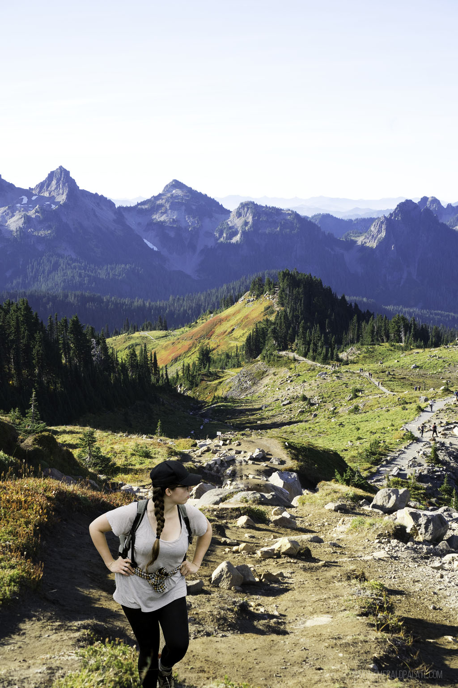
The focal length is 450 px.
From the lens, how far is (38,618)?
28.0 ft

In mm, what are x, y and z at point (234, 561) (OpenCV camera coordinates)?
(179, 6986, 14445)

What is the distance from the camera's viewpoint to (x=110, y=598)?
1045 cm

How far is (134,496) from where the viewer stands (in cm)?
2111

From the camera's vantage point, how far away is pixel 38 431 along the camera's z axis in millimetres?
32906

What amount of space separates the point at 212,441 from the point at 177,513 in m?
36.4

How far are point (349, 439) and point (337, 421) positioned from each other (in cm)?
1552

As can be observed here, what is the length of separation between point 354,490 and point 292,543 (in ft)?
45.3

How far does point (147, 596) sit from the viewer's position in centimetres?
614

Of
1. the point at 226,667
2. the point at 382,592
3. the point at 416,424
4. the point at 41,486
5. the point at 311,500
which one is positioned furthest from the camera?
the point at 416,424

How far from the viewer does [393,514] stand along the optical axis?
19.9 meters

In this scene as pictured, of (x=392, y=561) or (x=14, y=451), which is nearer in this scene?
(x=392, y=561)

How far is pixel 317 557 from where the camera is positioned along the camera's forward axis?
50.3 feet

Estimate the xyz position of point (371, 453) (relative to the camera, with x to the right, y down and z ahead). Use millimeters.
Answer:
(14109, 10875, 44562)

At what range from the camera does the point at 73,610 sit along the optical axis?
9.25 meters

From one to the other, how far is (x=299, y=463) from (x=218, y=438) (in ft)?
36.1

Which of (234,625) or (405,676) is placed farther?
(234,625)

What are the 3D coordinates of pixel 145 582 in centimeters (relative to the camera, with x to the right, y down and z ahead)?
(-114, 326, 615)

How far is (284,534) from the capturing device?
728 inches

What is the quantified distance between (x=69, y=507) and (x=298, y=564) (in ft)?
24.9

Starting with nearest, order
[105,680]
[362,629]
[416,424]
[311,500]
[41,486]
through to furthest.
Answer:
[105,680], [362,629], [41,486], [311,500], [416,424]

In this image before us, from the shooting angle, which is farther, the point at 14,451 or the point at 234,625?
the point at 14,451

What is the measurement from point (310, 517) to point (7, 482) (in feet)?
47.4
